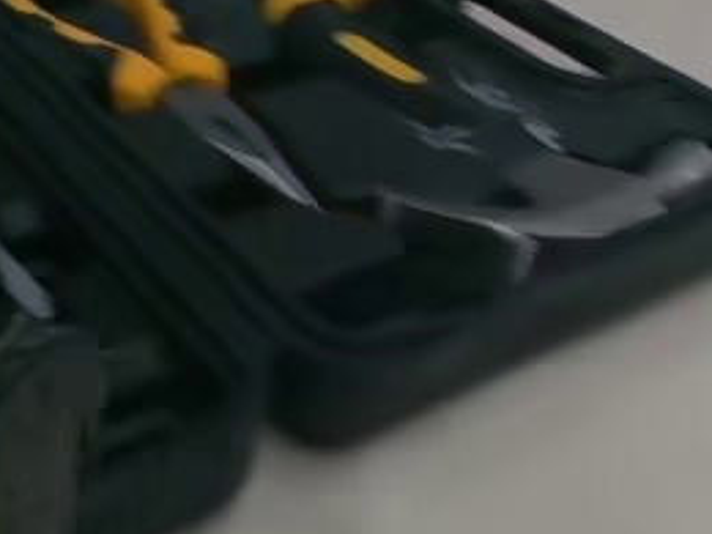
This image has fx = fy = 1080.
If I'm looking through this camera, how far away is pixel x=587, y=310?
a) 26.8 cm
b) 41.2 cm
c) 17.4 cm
a

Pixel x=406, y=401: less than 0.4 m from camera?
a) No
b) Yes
b

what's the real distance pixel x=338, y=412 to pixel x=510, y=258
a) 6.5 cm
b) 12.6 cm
a

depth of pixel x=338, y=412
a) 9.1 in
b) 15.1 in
a

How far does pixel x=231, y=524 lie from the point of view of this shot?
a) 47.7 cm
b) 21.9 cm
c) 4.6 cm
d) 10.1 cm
b

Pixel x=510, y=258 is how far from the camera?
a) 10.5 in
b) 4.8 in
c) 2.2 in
a

